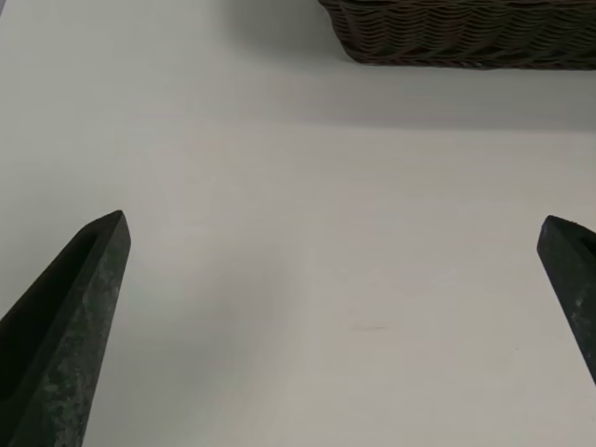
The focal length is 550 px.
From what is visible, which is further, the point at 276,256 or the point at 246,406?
the point at 276,256

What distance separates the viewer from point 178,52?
392 mm

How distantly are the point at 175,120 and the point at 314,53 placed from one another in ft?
0.346

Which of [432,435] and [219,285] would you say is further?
[219,285]

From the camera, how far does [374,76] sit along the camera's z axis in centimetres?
37.3

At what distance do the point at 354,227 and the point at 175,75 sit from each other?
0.166 meters

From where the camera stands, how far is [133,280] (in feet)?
1.044

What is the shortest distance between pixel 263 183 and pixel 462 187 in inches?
4.73

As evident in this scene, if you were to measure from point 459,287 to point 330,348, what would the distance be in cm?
7.9

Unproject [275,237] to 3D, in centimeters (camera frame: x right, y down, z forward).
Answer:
(-1.3, 0.8, 32.5)

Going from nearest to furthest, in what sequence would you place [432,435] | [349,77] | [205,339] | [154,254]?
[432,435]
[205,339]
[154,254]
[349,77]

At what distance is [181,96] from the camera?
0.375 metres

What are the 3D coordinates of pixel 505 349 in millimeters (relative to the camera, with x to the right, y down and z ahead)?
(109, 67, 289)

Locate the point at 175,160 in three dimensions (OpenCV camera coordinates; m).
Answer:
(-0.078, -0.040, 0.352)

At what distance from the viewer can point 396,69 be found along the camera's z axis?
374 millimetres

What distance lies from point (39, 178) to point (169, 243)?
101 millimetres

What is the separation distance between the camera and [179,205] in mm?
338

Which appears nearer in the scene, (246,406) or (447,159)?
(246,406)

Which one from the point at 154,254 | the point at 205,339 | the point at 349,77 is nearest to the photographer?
the point at 205,339

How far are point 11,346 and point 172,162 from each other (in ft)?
0.913

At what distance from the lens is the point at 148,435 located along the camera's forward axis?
0.279 metres

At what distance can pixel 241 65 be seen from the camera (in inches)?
15.11

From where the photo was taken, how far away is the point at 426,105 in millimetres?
360
